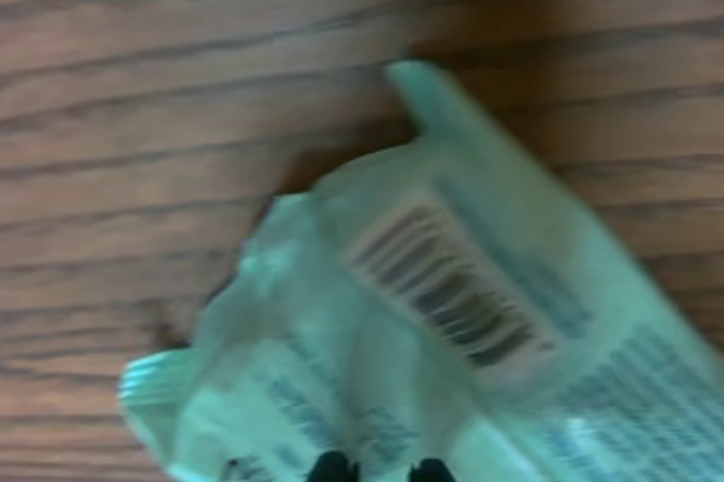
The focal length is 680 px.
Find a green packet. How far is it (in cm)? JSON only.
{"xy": [438, 323], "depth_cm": 9.6}
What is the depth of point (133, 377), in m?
0.120
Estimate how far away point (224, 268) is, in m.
0.117
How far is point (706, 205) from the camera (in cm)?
10.9
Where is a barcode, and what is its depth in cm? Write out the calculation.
Location: (419, 264)
Endpoints: (387, 227), (509, 361)
Size in the image = √((509 − 387)² + (361 − 227)²) = 181 px
Actual size ≈ 2.6 cm
Distance = focal length × actual size / size in the image = 680 × 2.6 / 181 = 9.8 cm
